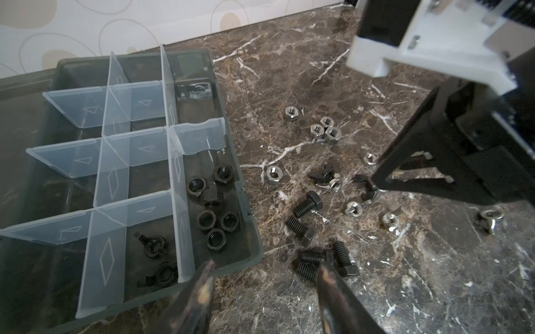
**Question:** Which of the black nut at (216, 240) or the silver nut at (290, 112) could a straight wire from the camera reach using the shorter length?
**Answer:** the black nut

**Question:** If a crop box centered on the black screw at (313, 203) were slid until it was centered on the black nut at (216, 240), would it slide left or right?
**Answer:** left

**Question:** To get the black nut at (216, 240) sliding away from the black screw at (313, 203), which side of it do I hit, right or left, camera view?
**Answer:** right

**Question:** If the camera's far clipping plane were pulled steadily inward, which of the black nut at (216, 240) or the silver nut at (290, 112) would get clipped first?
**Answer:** the silver nut

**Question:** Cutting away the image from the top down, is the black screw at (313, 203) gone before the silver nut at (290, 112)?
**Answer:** no

